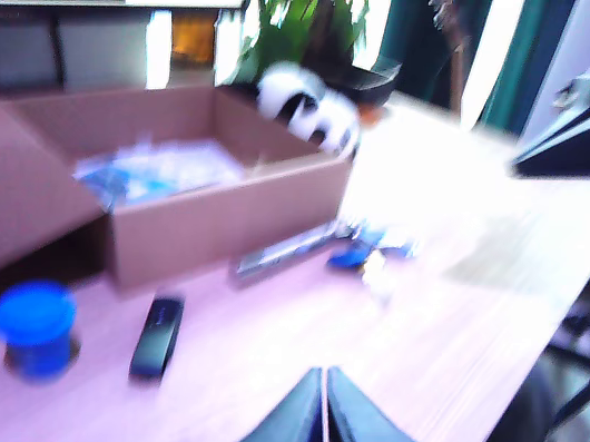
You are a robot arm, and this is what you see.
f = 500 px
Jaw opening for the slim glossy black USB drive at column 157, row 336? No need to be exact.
About 20 mm.
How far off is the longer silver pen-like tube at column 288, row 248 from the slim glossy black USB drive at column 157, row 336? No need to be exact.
About 127 mm.
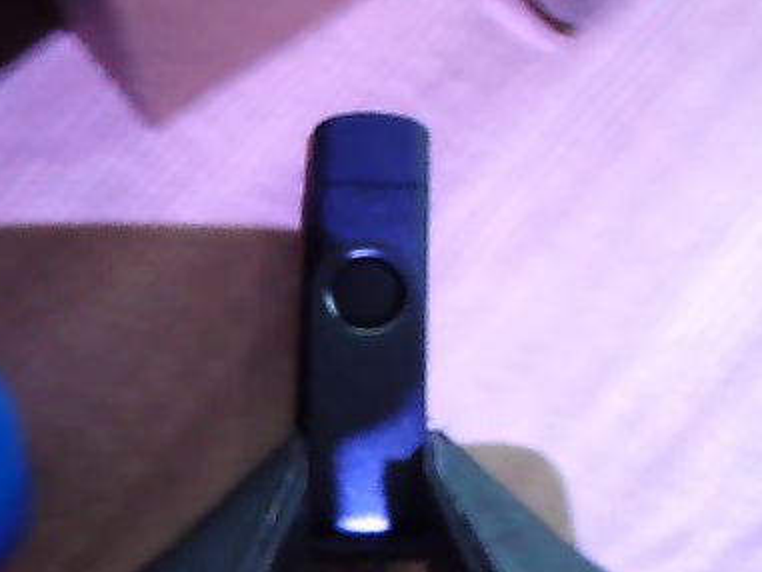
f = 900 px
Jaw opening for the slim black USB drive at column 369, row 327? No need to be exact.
About 18 mm.
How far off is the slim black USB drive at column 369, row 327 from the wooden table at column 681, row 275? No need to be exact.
About 58 mm.
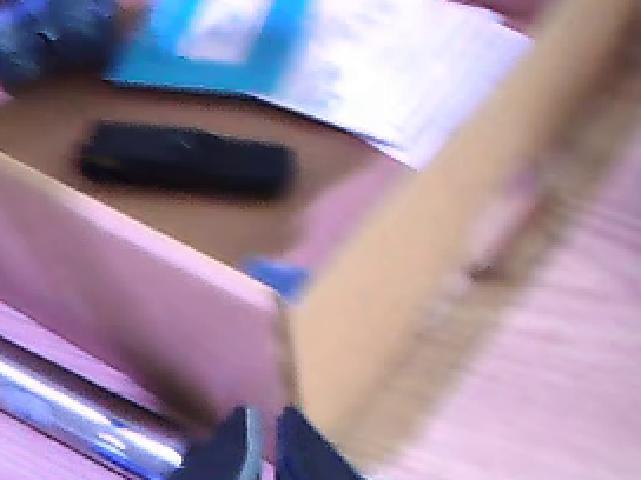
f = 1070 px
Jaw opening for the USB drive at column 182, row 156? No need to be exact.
About 22 mm.
